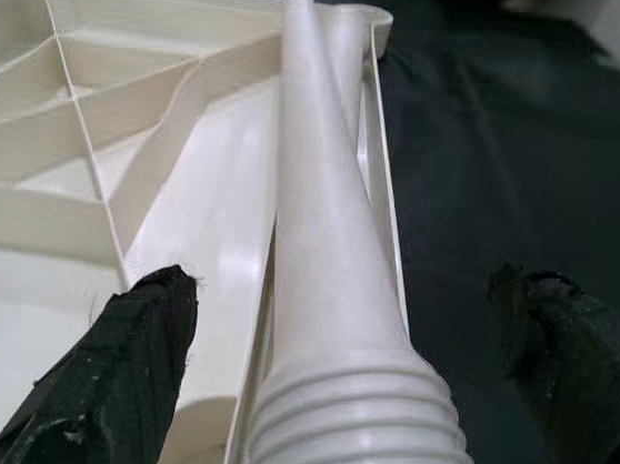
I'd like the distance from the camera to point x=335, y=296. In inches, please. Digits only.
4.8
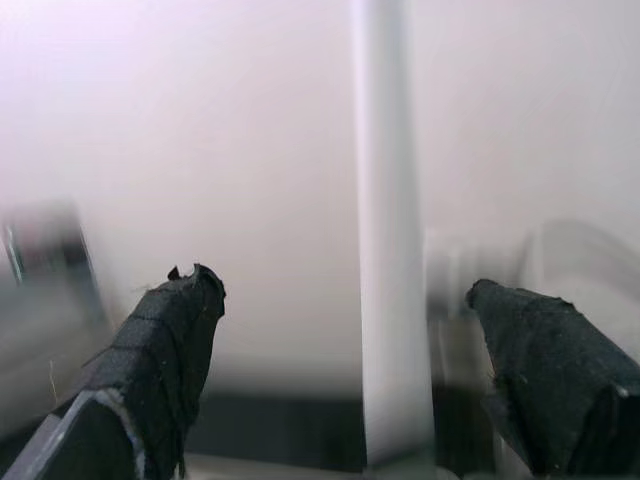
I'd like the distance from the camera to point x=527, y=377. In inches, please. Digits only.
3.1
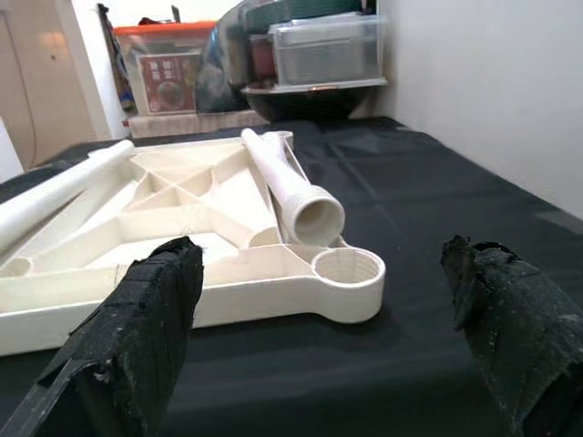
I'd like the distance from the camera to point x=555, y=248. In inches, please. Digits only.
14.3
